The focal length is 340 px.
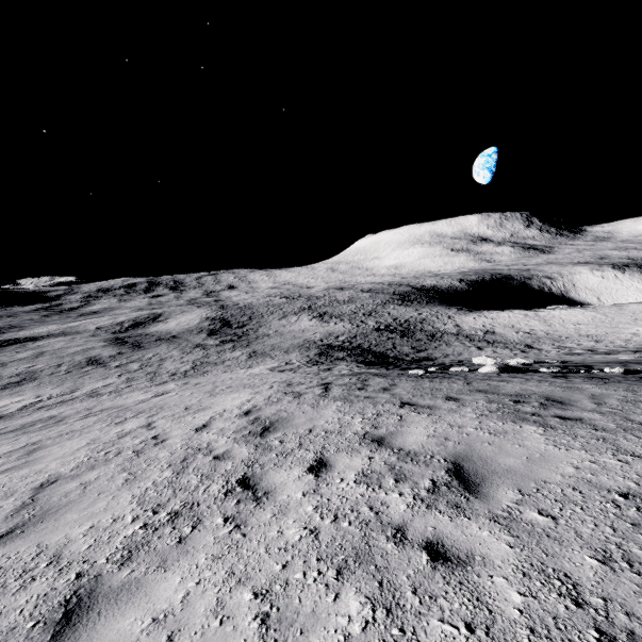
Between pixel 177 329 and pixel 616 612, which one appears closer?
pixel 616 612

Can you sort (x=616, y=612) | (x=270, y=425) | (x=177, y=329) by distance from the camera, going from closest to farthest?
(x=616, y=612)
(x=270, y=425)
(x=177, y=329)

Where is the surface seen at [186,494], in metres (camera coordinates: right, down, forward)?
(-1.87, 2.42, 4.67)

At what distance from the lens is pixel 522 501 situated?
133 inches

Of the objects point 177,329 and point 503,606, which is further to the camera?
point 177,329

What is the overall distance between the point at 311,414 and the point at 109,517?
13.8 ft

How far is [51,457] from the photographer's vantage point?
7.75 metres

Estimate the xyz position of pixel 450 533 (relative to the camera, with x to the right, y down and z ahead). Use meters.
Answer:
(1.15, 1.90, 3.05)

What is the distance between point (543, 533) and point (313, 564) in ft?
6.43

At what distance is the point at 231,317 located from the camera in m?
68.3

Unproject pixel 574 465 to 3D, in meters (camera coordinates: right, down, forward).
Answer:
(2.91, 1.68, 3.98)

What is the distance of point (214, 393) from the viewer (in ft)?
45.6

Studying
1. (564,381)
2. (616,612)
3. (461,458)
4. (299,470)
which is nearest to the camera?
(616,612)

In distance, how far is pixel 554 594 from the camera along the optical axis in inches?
90.6

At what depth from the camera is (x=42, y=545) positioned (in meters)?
3.92

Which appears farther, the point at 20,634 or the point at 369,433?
the point at 369,433

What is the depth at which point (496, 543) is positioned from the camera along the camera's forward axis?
9.34ft

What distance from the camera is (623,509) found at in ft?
10.2

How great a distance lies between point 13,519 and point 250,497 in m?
3.56

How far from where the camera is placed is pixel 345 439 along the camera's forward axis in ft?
19.3

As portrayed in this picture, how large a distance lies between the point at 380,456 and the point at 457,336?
40.7 metres

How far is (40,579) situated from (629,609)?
490cm

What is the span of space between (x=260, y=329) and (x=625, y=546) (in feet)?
184
